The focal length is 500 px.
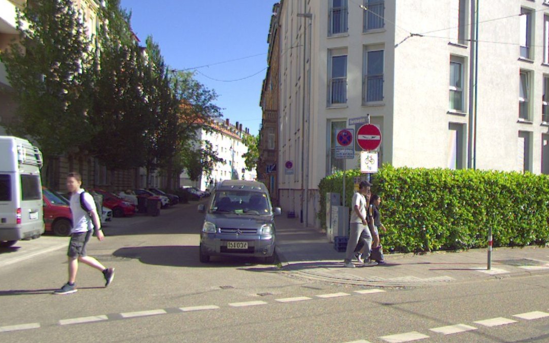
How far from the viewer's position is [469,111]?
20372mm

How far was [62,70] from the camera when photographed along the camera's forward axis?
19.7m

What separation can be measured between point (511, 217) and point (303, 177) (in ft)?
32.2

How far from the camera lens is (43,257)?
39.0 feet

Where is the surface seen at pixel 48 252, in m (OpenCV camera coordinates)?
(-5.52, 1.94, 13.01)

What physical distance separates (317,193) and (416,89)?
551 cm

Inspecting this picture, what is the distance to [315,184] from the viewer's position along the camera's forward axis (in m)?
20.0

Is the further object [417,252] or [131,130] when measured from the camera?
[131,130]

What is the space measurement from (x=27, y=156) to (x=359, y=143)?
8.65m

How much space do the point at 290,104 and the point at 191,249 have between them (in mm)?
19550

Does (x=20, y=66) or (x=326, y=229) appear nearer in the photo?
(x=326, y=229)

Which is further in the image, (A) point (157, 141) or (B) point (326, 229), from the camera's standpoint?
(A) point (157, 141)

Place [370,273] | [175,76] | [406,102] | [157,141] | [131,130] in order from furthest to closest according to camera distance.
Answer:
[175,76], [157,141], [131,130], [406,102], [370,273]

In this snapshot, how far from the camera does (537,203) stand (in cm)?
1355

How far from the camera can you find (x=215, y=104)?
180ft

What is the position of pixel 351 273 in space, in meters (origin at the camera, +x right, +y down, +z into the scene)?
(1.45, 1.83, 9.25)

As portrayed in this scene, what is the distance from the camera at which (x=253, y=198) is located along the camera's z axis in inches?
507

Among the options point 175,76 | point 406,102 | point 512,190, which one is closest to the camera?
point 512,190

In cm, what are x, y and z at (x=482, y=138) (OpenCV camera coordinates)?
(888, -136, 2069)

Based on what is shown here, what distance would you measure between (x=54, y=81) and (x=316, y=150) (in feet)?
33.4

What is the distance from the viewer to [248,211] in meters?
11.5

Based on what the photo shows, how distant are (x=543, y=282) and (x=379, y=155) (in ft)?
36.0

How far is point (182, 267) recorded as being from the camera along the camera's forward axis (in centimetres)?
988
